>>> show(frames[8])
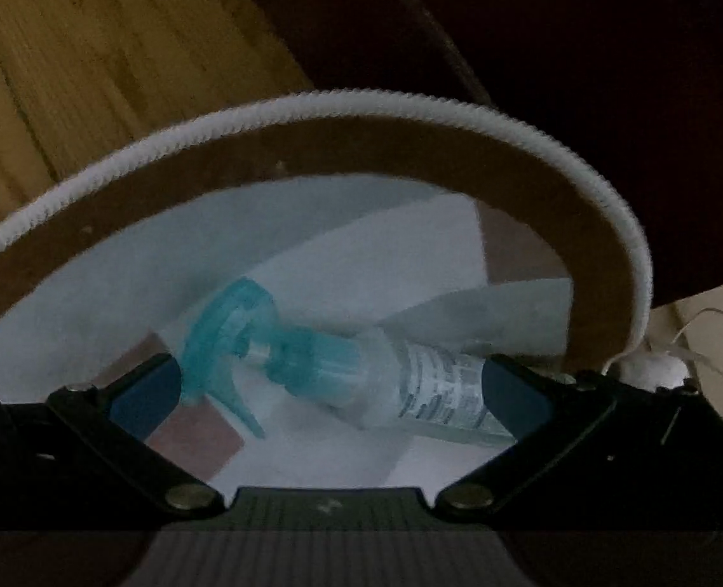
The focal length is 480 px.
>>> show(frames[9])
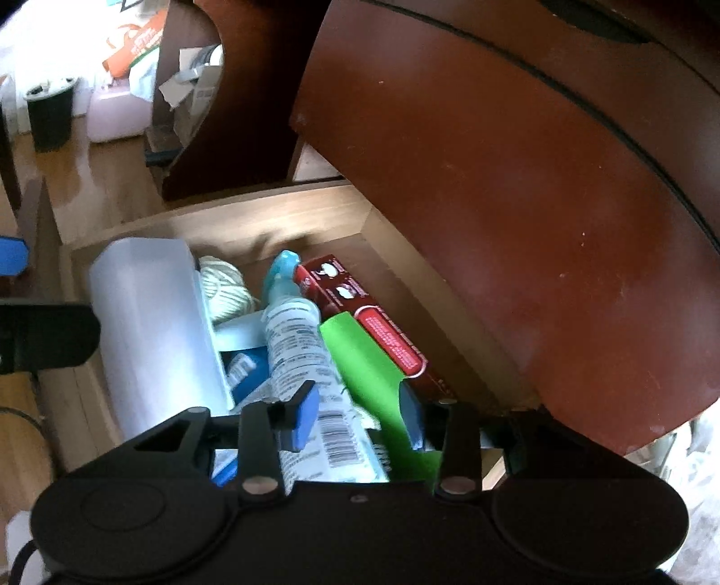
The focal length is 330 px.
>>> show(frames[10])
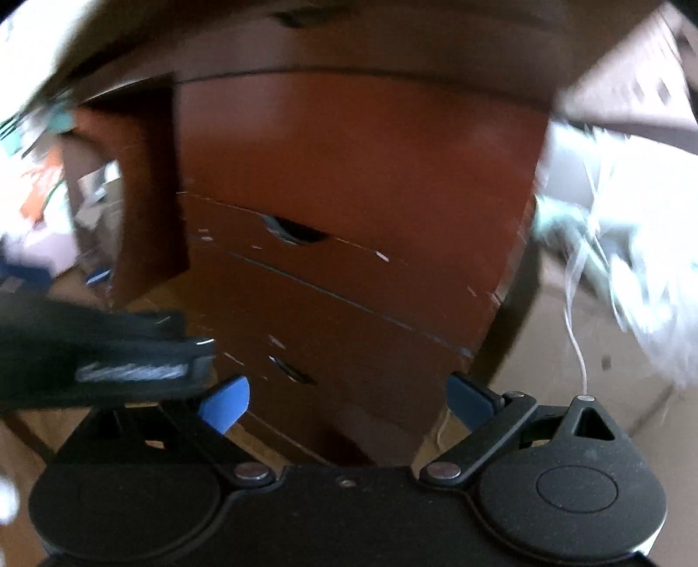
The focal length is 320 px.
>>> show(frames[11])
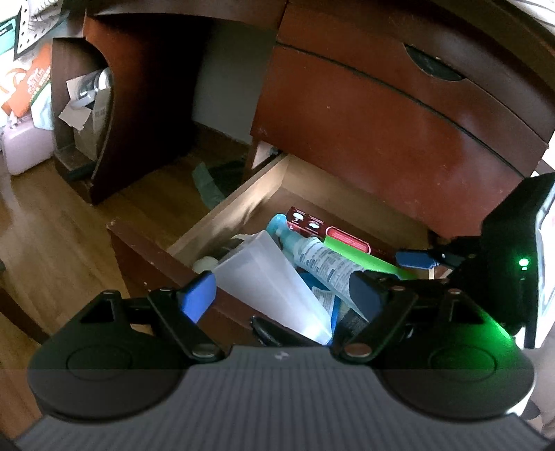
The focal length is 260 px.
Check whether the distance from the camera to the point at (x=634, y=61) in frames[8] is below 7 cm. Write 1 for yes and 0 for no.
0
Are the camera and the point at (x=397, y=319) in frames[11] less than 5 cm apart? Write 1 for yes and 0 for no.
0
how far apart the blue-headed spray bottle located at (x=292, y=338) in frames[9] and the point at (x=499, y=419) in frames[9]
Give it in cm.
15.5
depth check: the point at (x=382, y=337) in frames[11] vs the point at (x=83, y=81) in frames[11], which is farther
point at (x=83, y=81) in frames[11]
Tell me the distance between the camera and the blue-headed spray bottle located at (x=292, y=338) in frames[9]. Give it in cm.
21.7
